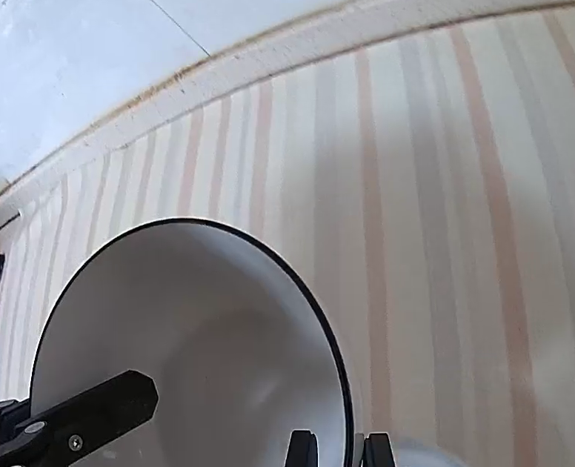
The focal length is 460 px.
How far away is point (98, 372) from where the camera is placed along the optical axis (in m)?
0.144

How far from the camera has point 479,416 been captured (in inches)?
8.74

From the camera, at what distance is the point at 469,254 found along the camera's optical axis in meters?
0.263

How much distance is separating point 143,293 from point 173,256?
0.018 m

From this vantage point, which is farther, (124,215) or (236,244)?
(124,215)

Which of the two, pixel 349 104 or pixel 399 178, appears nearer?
pixel 399 178

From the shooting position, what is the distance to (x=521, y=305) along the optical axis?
236 mm

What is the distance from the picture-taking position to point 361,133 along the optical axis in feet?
1.122

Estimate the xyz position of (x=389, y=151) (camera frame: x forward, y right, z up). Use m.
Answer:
(0.322, 0.071, 0.061)

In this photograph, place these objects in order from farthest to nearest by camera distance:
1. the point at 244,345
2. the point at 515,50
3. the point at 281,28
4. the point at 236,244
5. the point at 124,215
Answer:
the point at 124,215 > the point at 281,28 > the point at 515,50 > the point at 244,345 > the point at 236,244

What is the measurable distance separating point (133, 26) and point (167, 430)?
1.155ft

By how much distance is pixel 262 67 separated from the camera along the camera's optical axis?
0.411 metres

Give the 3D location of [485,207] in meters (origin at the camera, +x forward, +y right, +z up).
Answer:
(0.270, 0.123, 0.020)

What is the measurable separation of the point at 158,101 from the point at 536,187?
1.186 ft

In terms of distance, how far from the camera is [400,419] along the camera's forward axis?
24.4 centimetres

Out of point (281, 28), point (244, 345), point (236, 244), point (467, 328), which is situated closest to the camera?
point (236, 244)

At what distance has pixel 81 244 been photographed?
0.483m

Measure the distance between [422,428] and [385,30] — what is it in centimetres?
31.7

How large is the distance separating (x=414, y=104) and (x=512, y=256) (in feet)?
0.464

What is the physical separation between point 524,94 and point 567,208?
97 millimetres

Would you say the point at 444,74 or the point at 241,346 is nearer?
the point at 241,346

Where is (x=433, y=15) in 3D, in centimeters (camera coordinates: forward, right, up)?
(34.4, 11.5, 19.1)

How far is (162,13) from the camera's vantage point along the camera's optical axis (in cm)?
36.1
